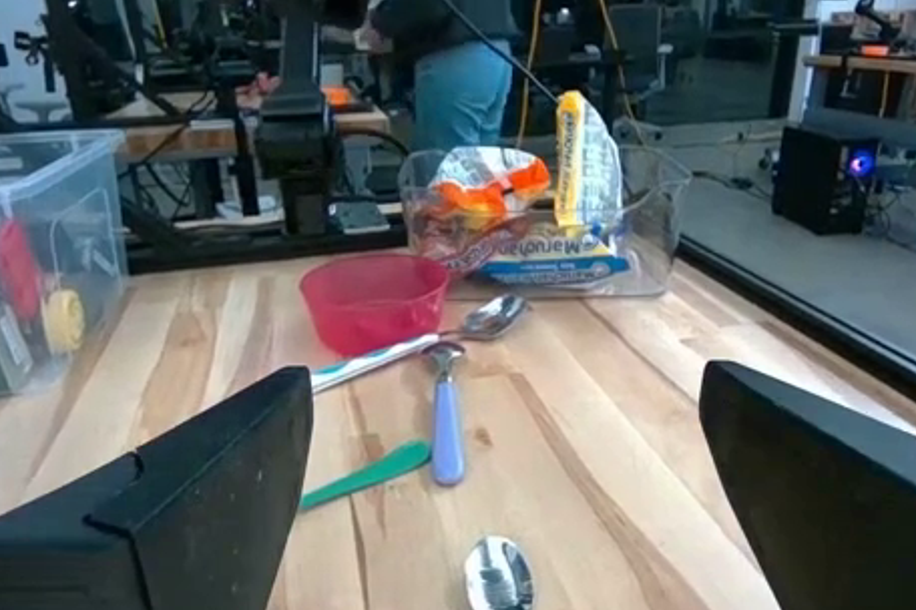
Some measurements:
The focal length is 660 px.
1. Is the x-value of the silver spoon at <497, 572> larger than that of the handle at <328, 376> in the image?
yes
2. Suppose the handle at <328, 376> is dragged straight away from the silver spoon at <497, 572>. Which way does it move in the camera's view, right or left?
left
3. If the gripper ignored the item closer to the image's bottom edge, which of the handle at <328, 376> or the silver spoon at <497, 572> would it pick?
the handle
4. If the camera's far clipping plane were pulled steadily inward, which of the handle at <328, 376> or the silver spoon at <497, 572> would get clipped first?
the handle
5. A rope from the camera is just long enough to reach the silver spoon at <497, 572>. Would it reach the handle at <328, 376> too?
no
